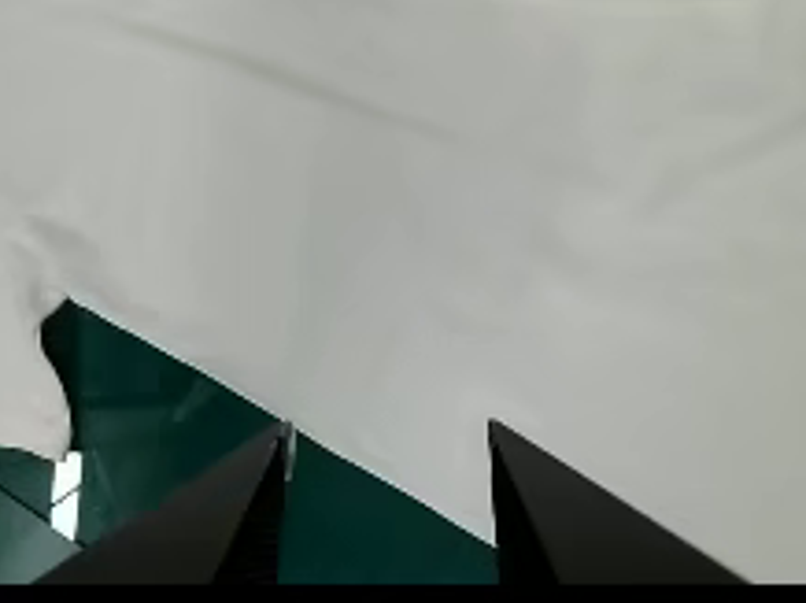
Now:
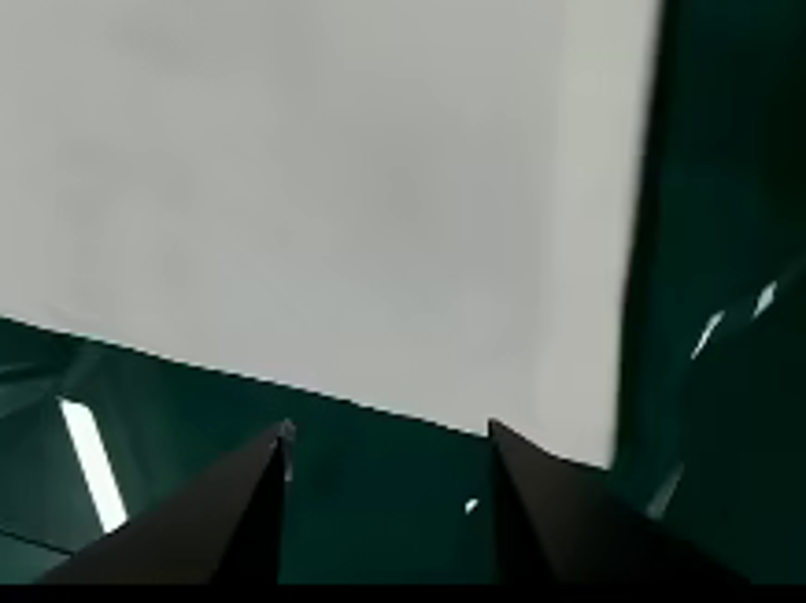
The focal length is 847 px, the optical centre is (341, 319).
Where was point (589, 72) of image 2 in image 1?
out of view
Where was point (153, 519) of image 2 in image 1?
on the gripper
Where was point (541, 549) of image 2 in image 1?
on the gripper
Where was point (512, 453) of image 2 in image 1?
on the gripper
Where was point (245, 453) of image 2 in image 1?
on the gripper
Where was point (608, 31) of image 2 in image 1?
out of view
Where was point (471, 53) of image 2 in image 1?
out of view
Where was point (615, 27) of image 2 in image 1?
out of view
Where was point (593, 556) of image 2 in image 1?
on the gripper
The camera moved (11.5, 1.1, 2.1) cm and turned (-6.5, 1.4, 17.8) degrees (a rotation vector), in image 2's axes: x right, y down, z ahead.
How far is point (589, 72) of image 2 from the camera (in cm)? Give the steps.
Match in image 1: out of view, so can't triangulate
Depth by eye: about 22.2 cm
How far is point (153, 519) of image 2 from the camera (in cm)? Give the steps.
Match in image 1: it moves with the camera, so can't triangulate
Depth by eye: about 11.8 cm
